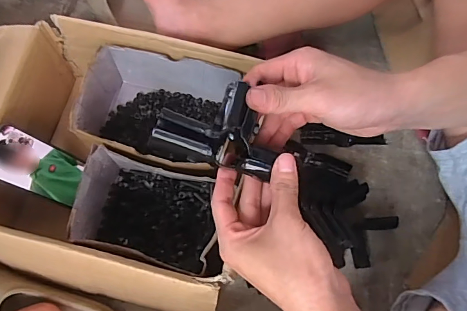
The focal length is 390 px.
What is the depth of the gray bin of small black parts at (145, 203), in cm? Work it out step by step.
Endpoints: (69, 220), (222, 262)
True span ≈ 20.8 cm
Span in pixels = sqrt((222 - 69)^2 + (262 - 220)^2) = 159 px
Distance = focal length * true span / span in pixels = 390 * 20.8 / 159 = 51.0 cm
